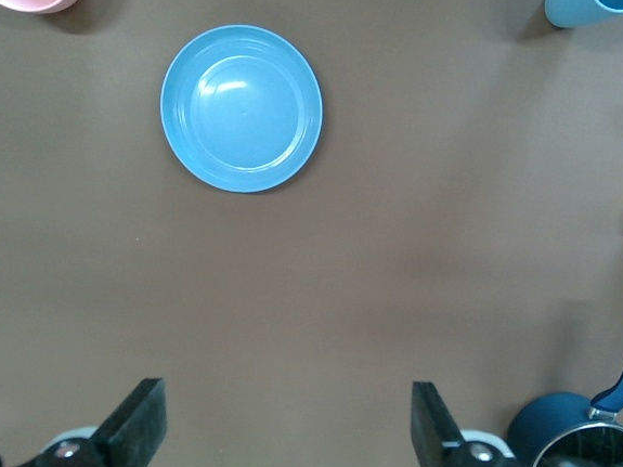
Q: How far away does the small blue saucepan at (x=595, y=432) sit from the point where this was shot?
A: Around 21.6 in.
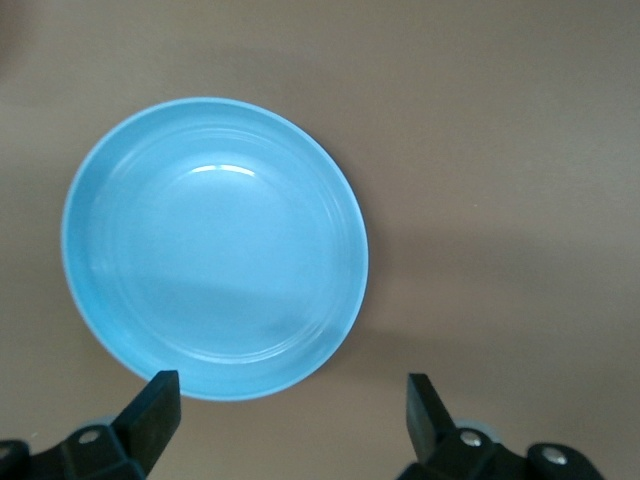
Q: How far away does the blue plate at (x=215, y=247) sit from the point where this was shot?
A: Around 10.4 in.
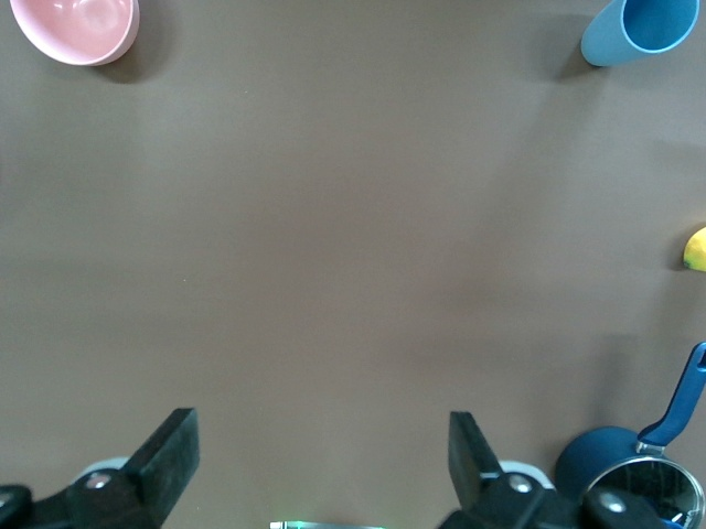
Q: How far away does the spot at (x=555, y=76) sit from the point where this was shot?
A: Around 21.3 in.
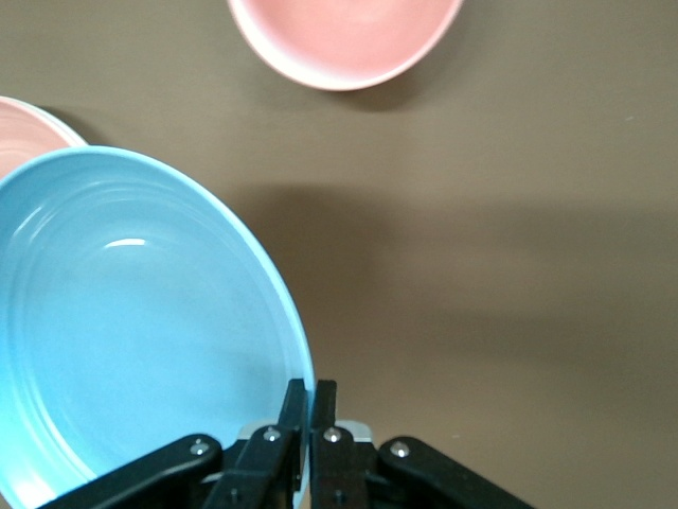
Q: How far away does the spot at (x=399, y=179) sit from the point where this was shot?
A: Around 11.7 in.
